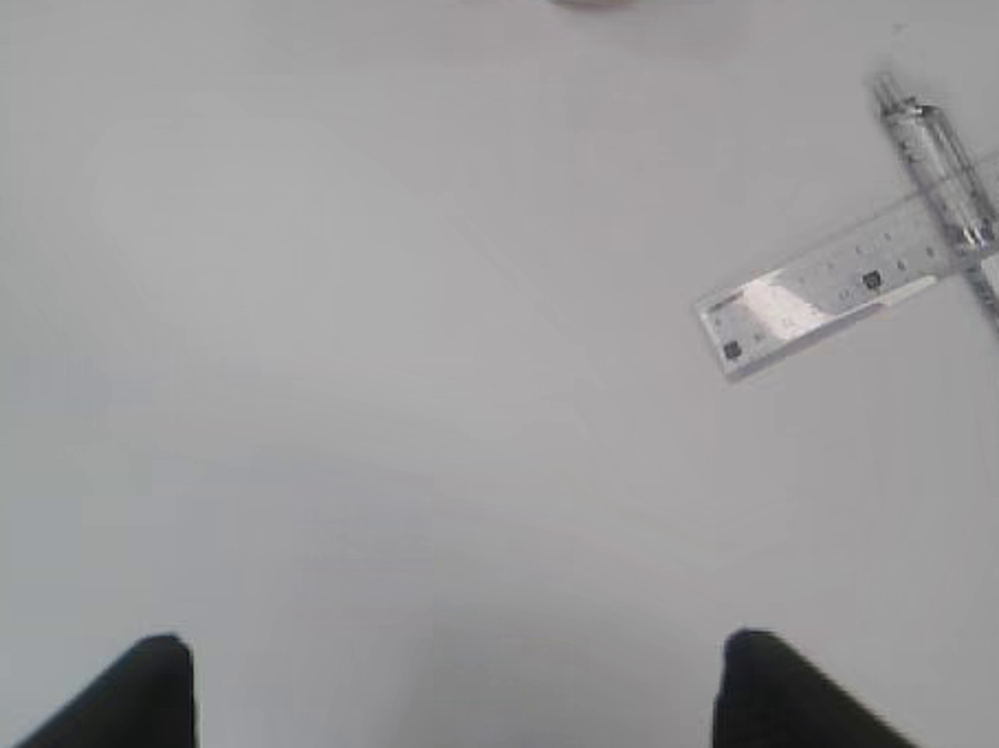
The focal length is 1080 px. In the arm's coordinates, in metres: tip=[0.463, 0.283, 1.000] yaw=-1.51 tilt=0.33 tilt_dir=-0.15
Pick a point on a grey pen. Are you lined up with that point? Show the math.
Grey pen: pixel (982, 262)
Spot straight below the gripper: (393, 492)
Error right in the picture ≈ 0.191 m
Error up in the picture ≈ 0.077 m
Picture right, in the arm's axes = (cos(yaw), sin(yaw)) = (cos(-1.51), sin(-1.51)) = (0.061, -0.998)
Picture up, in the arm's axes = (-sin(yaw), cos(yaw)) = (0.998, 0.061)
Move = error right × picture right + error up × picture up = 0.191 × (0.061, -0.998) + 0.077 × (0.998, 0.061) = (0.088, -0.186) m
Target = tip + move = (0.463, 0.283) + (0.088, -0.186) = (0.551, 0.097) m
Length of the move = √(0.088² + (-0.186)²) = 0.206 m
Lined up (within 0.02 m)? 0.206 ≥ 0.02, so no
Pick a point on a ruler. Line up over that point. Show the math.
Ruler: pixel (929, 245)
Spot straight below the gripper: (393, 492)
Error right in the picture ≈ 0.173 m
Error up in the picture ≈ 0.082 m
Picture right, in the arm's axes = (cos(yaw), sin(yaw)) = (cos(-1.51), sin(-1.51)) = (0.061, -0.998)
Picture up, in the arm's axes = (-sin(yaw), cos(yaw)) = (0.998, 0.061)
Move = error right × picture right + error up × picture up = 0.173 × (0.061, -0.998) + 0.082 × (0.998, 0.061) = (0.092, -0.168) m
Target = tip + move = (0.463, 0.283) + (0.092, -0.168) = (0.555, 0.115) m
Length of the move = √(0.092² + (-0.168)²) = 0.192 m
Lined up to begin with (within 0.02 m)? 0.192 ≥ 0.02, so no
